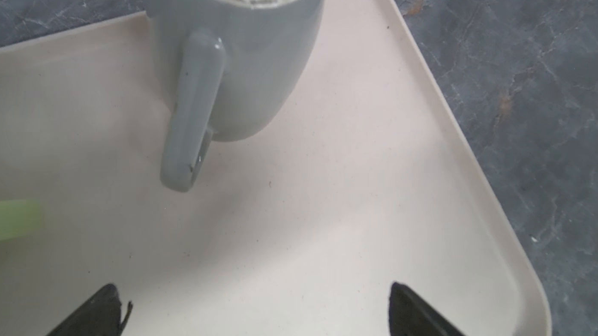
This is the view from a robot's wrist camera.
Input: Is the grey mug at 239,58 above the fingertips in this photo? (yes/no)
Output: Yes
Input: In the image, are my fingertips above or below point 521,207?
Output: Below
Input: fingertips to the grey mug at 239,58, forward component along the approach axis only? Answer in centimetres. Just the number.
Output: 3.5
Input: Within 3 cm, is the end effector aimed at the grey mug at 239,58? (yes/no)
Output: No
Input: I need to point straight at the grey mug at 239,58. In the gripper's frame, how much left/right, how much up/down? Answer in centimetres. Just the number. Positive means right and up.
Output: -0.6, 6.5
